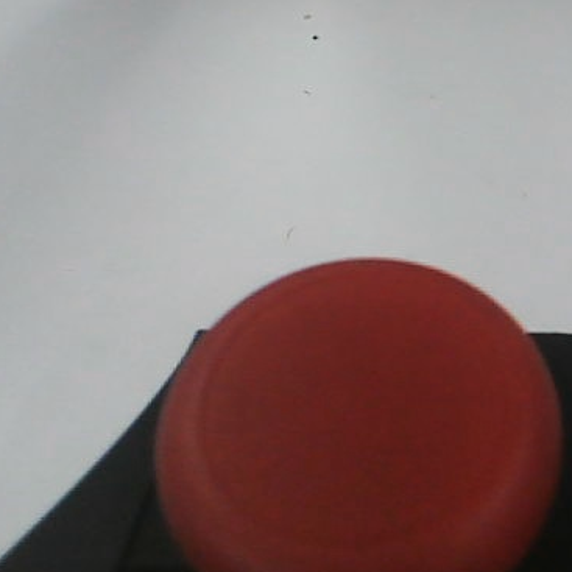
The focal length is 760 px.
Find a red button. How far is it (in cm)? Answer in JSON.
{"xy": [362, 423], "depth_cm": 7.1}
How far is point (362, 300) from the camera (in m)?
0.089
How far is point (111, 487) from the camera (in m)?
0.081
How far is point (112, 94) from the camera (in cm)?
25.6
